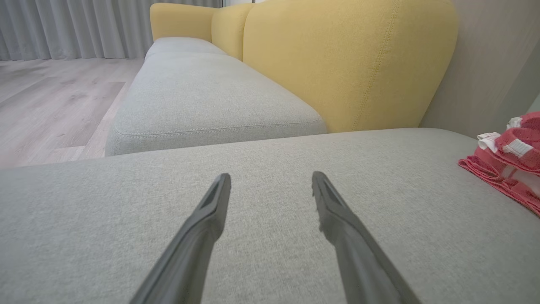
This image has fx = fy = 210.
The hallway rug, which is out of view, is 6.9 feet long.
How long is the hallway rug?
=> 6.9 feet
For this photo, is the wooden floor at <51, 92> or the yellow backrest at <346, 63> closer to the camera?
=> The yellow backrest.
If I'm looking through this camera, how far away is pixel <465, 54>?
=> 54.5 cm.
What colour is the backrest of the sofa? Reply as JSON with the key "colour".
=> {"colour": "yellow"}
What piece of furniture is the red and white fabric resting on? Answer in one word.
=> Sofa
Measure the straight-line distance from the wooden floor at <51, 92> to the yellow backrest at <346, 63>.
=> 212.8 cm.
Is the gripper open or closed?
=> The gripper is open.
